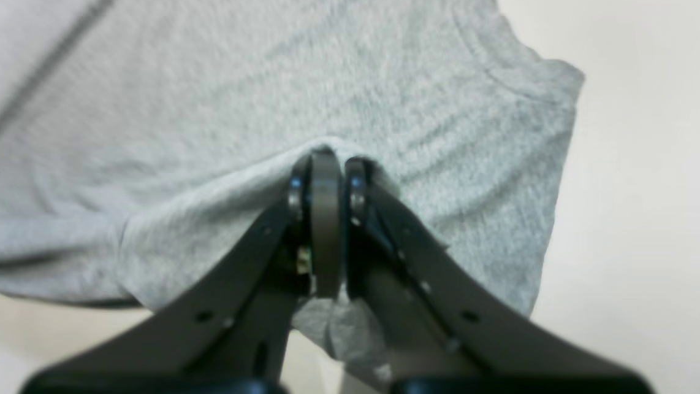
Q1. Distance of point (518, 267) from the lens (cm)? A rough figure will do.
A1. Its depth is about 16 cm.

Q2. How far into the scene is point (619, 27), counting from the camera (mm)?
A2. I'd estimate 169 mm.

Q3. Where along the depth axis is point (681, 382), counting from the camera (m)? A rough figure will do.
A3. I'd say 0.14 m.

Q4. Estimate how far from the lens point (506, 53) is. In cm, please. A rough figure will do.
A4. It's roughly 18 cm from the lens.

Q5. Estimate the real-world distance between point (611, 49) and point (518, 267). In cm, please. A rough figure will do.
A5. It comes to 12 cm.

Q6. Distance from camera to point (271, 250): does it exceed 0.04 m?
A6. Yes.

